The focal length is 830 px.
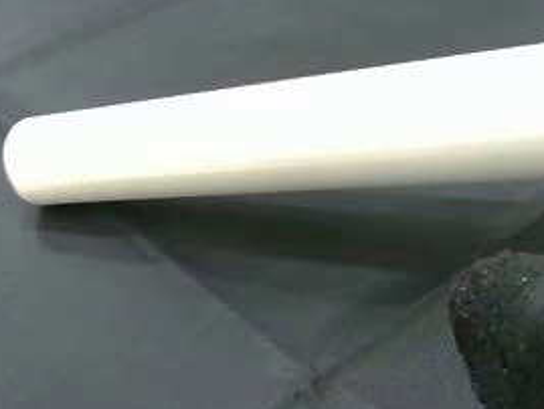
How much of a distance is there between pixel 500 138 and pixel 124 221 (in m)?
0.102

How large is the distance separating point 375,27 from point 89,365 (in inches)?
6.46

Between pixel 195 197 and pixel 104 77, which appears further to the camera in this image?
pixel 104 77

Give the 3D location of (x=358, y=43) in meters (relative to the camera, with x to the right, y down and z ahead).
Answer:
(0.028, -0.054, 0.286)

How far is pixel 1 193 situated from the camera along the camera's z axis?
0.241 metres

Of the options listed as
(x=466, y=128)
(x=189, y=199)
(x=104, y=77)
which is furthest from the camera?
(x=104, y=77)

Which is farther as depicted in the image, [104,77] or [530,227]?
[104,77]

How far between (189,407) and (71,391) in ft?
0.090

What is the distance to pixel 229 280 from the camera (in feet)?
0.675

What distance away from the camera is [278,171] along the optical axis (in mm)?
202

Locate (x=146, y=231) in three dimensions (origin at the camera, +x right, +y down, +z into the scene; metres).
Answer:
(-0.035, 0.007, 0.224)

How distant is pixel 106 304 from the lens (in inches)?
7.93

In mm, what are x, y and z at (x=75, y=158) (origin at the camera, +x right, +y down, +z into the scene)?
(-55, -13, 224)

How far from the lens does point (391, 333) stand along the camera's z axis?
18.9 centimetres

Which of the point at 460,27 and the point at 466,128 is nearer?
the point at 466,128

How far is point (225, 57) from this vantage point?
0.287 m

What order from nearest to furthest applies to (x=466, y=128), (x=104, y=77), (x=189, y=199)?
(x=466, y=128)
(x=189, y=199)
(x=104, y=77)

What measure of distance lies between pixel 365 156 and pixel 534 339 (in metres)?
0.109

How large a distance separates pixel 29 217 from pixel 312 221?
0.082 metres

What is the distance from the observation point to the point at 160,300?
20.2cm

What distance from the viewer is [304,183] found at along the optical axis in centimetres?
20.4

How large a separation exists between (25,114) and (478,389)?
21.0 centimetres

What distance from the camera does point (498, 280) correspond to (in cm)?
9.6
